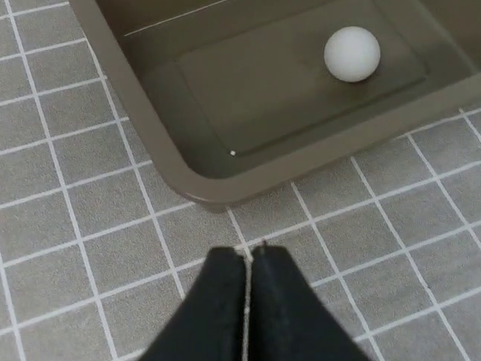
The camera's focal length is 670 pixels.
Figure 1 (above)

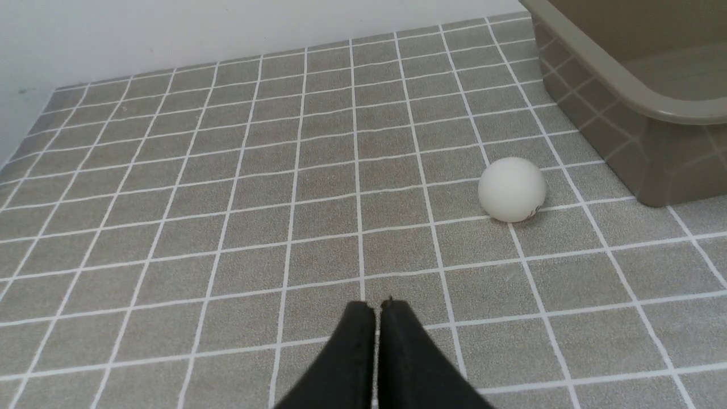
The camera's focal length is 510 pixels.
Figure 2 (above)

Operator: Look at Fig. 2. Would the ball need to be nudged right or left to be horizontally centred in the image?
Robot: left
